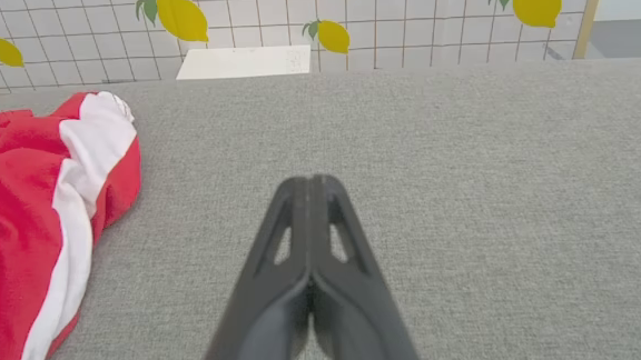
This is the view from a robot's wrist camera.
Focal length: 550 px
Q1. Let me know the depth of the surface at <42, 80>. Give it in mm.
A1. Looks like 961 mm.

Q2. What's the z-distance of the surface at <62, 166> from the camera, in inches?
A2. Depth: 10.8 in.

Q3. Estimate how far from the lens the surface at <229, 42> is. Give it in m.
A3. Approximately 0.927 m.

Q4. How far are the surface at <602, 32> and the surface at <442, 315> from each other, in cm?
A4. Best guess: 107.2 cm.

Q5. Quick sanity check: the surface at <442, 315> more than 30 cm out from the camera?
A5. No.

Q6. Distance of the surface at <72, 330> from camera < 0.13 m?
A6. No.

